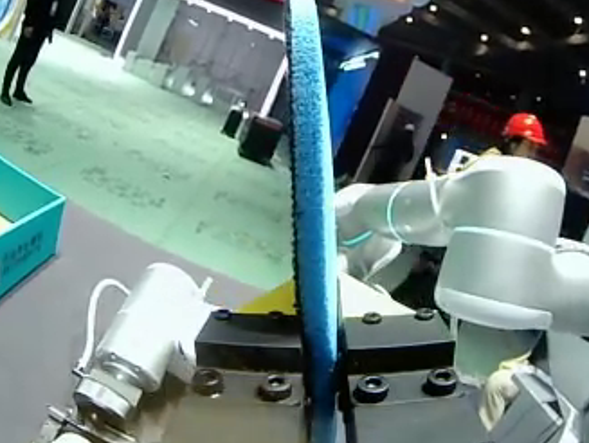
Which object, pixel <27, 265> or pixel <555, 11>, has more distance to the camera? -> pixel <555, 11>
How far from pixel <559, 135> is pixel <555, 420>? Report lengths in m. -> 7.12
Depth to pixel <346, 17>, please. Report lengths in m. -> 6.22
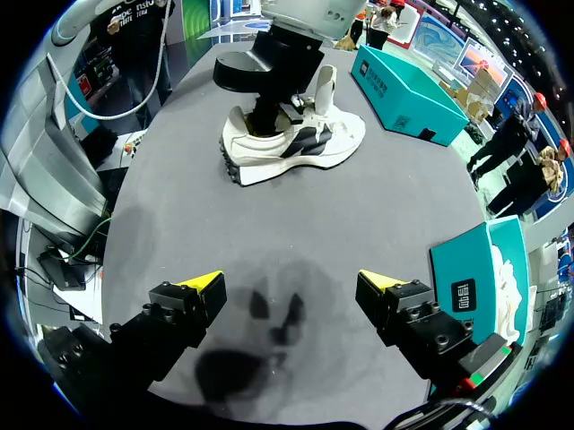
Which object, pixel <416, 211> or pixel <160, 272>, has more distance to the camera? -> pixel <416, 211>
How far from pixel <335, 83> is pixel <416, 211>? Report lengths in m. -> 0.47
Depth to pixel <335, 83>, please. Report lengths in m. -> 0.53
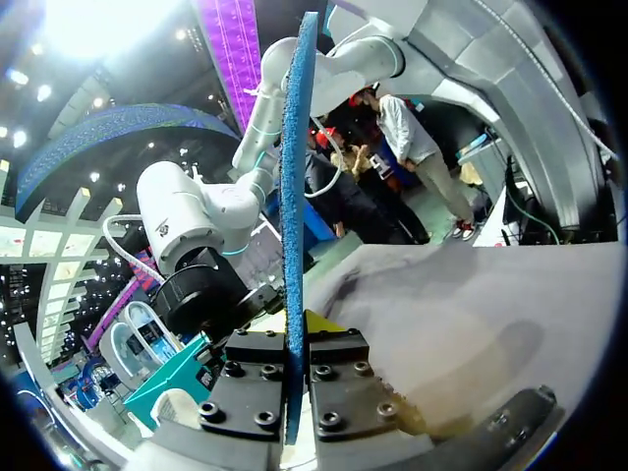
Which object, pixel <243, 239> or pixel <267, 235>, has more distance to the camera? -> pixel <267, 235>
How far from pixel <172, 298> is pixel <375, 370>? Report lengths in m. -> 0.26
Depth to pixel <248, 323>, please. Report lengths in m. -> 0.19
